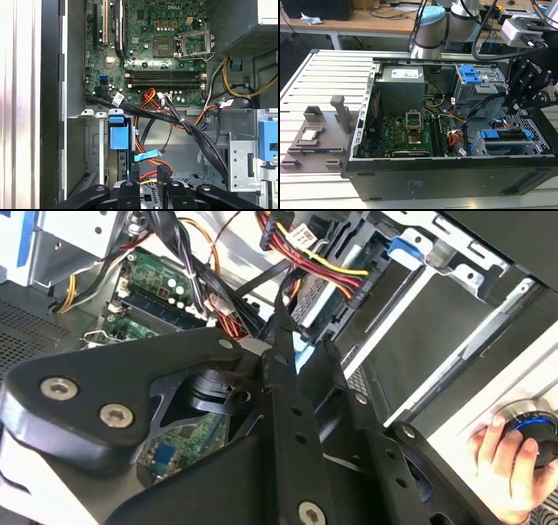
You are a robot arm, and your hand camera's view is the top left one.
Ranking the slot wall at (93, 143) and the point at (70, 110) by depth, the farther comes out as the slot wall at (93, 143).
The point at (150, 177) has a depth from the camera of 9.0 inches.
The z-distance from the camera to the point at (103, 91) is 11.5 inches.
